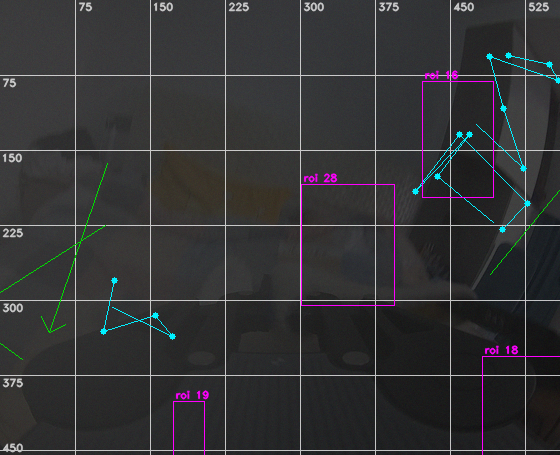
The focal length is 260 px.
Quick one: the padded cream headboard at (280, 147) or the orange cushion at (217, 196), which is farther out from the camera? My answer is the padded cream headboard.
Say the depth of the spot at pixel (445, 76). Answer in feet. Maybe 4.6 feet.
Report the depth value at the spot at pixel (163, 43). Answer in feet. It's roughly 3.6 feet from the lens.
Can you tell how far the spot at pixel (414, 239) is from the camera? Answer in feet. It's roughly 5.6 feet from the lens.
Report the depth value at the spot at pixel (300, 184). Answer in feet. About 4.5 feet from the camera.
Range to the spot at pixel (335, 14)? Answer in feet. The camera is 3.9 feet from the spot at pixel (335, 14).
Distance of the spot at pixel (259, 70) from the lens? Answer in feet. About 4.1 feet.
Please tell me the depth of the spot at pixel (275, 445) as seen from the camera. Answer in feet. 0.1 feet.
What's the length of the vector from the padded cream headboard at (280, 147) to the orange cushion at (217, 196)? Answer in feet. They're about 1.4 feet apart.
